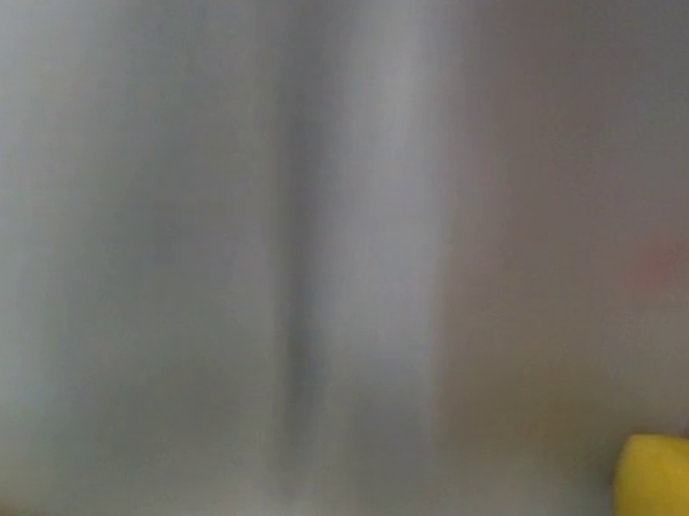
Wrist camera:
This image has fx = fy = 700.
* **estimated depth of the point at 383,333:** 9.0 centimetres.
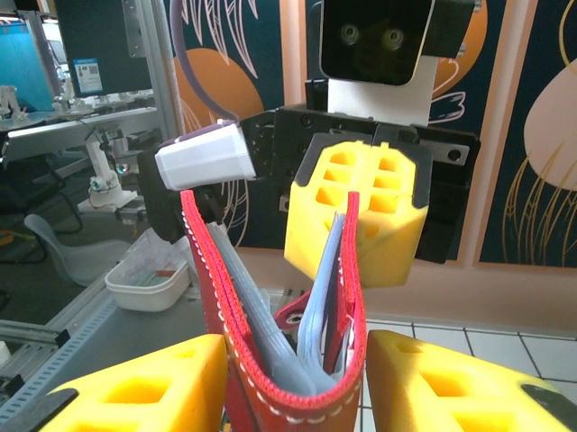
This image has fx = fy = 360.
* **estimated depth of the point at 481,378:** 6.6 centimetres.
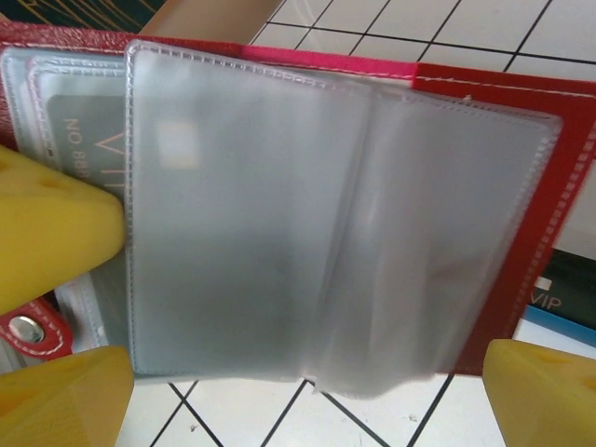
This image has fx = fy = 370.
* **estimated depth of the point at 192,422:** 36.6 centimetres.
